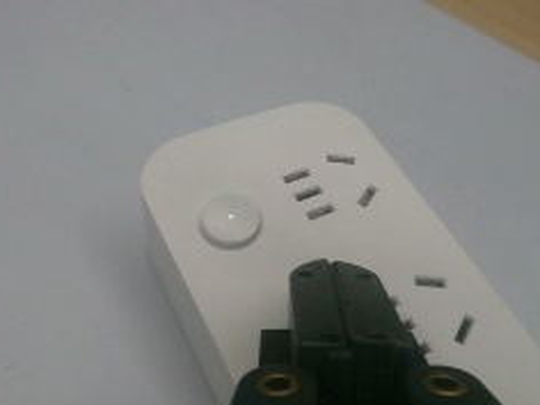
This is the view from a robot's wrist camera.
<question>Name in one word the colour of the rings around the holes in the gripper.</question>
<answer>Gold</answer>
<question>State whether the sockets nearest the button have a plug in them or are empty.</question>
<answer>The sockets nearest the button are empty.</answer>
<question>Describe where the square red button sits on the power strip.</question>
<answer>The button is actually round and white, and it sits near the rounded end of the strip.</answer>
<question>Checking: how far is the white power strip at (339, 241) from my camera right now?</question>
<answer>Depth: 4.9 inches.</answer>
